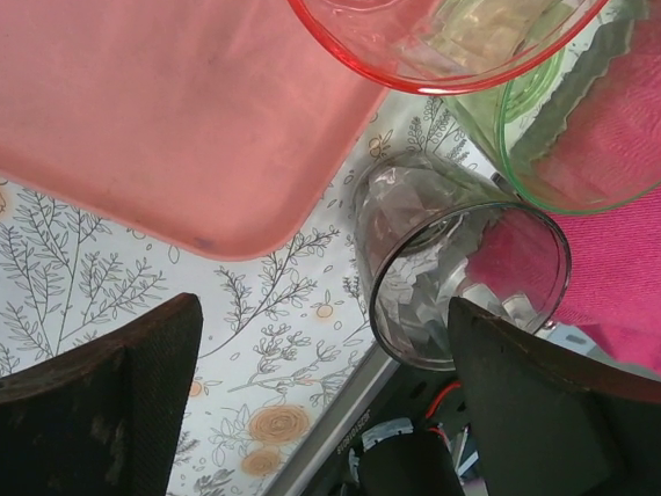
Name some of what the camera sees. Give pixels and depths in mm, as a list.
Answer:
- tray (126, 96): 175 mm

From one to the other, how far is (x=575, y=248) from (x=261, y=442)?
22.6 cm

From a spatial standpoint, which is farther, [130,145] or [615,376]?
[130,145]

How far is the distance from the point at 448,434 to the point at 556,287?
17.5 cm

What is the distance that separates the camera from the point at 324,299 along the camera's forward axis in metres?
0.248

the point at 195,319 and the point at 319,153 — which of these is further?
the point at 319,153

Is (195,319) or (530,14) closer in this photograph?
(530,14)

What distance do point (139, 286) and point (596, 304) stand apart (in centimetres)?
22.0

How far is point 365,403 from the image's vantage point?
301mm

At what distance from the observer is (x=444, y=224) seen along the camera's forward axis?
0.231m

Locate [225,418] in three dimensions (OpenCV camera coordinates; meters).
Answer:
(-0.066, 0.108, 0.285)

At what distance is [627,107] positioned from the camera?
16.6cm

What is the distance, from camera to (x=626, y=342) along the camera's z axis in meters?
0.249

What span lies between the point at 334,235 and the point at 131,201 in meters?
0.096

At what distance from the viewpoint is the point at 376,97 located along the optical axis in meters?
0.182

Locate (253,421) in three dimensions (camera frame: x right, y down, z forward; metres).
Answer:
(-0.050, 0.112, 0.291)

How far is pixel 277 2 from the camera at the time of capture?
167mm

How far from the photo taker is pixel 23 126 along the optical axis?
6.83 inches
